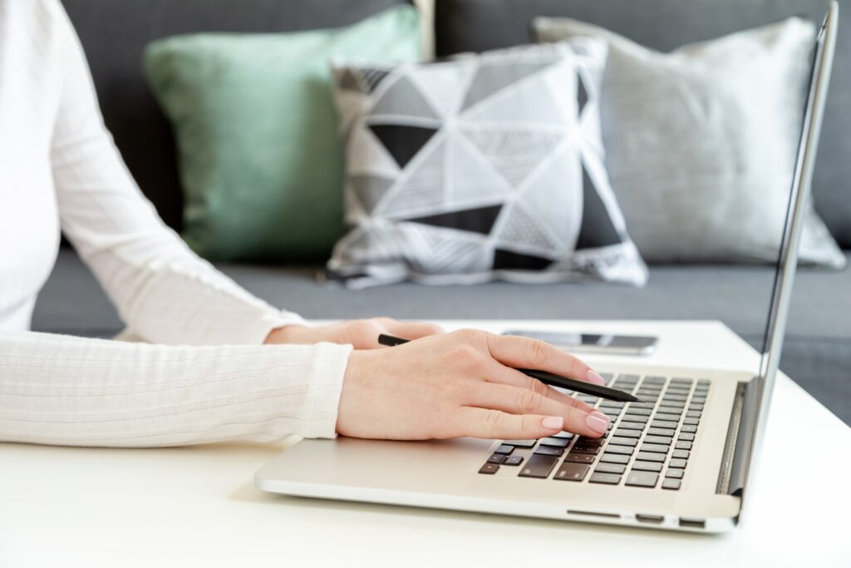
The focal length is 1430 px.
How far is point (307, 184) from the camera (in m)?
2.06
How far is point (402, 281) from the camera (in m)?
1.88
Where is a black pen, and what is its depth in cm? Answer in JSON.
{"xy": [546, 377], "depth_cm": 87.4}
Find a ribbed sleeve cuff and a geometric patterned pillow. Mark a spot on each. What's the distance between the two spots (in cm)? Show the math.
Ribbed sleeve cuff: pixel (323, 391), depth ≈ 87.9 cm
Geometric patterned pillow: pixel (479, 172), depth ≈ 183.6 cm
Offset across the image ≈ 24.7 cm
Depth offset = 183.6 - 87.9 = 95.7 cm
Total distance = √(offset across the image² + depth offset²) = √(24.7² + 95.7²) = 98.8 cm
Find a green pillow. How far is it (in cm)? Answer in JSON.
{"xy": [264, 133], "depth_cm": 204.4}
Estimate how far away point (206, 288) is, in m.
1.20
